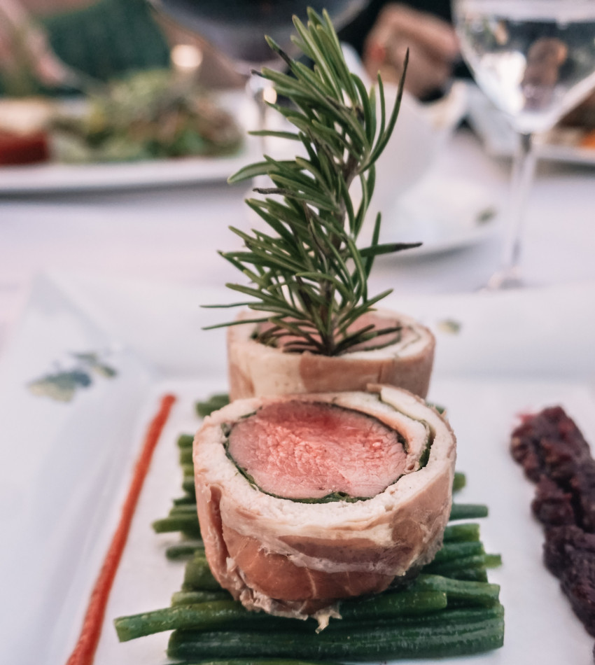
Query: What's the span of the green salad in background along its longest direction?
Result: 119 millimetres
Query: Estimate the true distance between the green bean at x=185, y=618 and the prosciutto wrap at x=323, y=520.
Result: 45 millimetres
Query: Tell me how wide the prosciutto wrap at x=323, y=520 is.
Result: 55 millimetres
Query: Between the green salad in background at x=145, y=122 and the rosemary sprig at x=317, y=202, what's the distance?
Result: 388 millimetres
Query: Seen from the camera, which is farther off, the rosemary sprig or the green salad in background?
Result: the green salad in background
Query: Find the distance between the prosciutto wrap at x=323, y=520 and the camera.
Result: 253 millimetres
